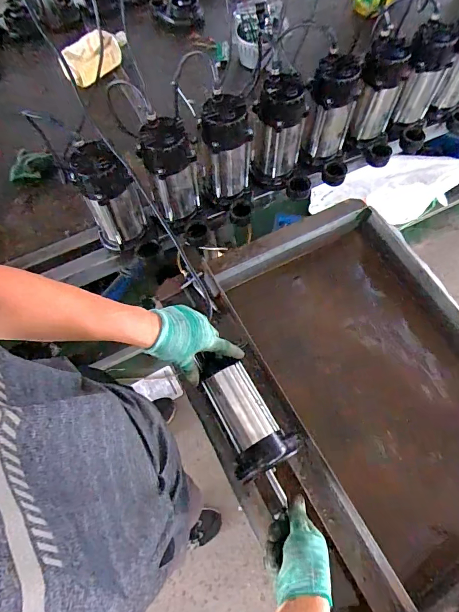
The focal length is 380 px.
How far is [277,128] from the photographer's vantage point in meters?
0.754

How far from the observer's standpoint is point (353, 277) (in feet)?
3.180

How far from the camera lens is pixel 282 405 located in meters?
0.697

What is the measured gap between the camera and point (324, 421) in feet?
3.091

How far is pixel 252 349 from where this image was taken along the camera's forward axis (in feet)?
2.436

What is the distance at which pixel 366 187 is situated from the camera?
1621 mm

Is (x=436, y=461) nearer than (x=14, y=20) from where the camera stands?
Yes

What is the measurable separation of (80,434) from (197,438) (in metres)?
1.121

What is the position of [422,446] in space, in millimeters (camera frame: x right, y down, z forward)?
(425, 311, 833)

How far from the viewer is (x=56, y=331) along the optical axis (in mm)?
505

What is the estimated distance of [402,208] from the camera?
137.2 cm

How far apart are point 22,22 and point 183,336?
1.204 m

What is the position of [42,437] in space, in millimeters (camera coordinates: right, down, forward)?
(-159, 112, 321)

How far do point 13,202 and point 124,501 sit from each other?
2.604 feet

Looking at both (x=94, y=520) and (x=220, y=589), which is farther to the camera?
(x=220, y=589)

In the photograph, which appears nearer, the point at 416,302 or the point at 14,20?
the point at 416,302

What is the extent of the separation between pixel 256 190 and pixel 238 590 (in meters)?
1.229

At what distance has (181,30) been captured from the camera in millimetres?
1242

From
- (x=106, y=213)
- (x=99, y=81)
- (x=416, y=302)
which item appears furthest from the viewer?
(x=99, y=81)

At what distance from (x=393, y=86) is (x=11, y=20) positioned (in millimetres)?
1134

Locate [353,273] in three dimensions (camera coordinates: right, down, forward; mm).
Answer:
(319, -83, 971)

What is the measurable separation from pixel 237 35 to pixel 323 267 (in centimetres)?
71.8

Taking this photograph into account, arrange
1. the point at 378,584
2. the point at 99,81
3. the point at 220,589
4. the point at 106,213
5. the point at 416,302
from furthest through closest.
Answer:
the point at 220,589 → the point at 99,81 → the point at 416,302 → the point at 106,213 → the point at 378,584
